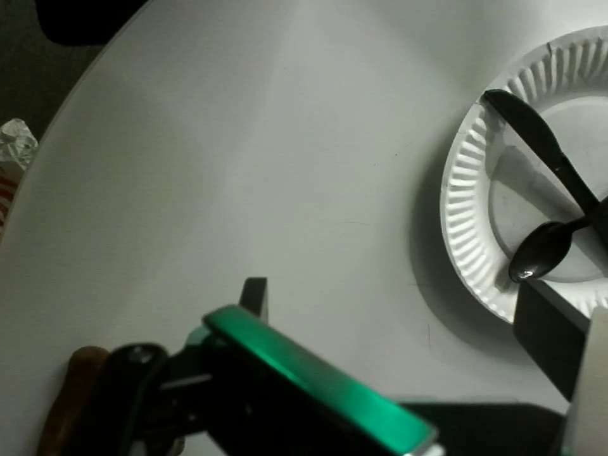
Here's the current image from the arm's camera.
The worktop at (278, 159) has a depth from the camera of 34.6 cm.
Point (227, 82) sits 33.4 cm from the camera.
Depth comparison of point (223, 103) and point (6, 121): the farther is point (6, 121).
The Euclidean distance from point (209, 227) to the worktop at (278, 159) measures 7.5 cm.
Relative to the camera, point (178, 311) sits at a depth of 37.4 cm.
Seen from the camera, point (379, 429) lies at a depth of 7.5 cm.
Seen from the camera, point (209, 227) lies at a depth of 35.8 cm.
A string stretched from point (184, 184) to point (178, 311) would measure 10.4 cm.
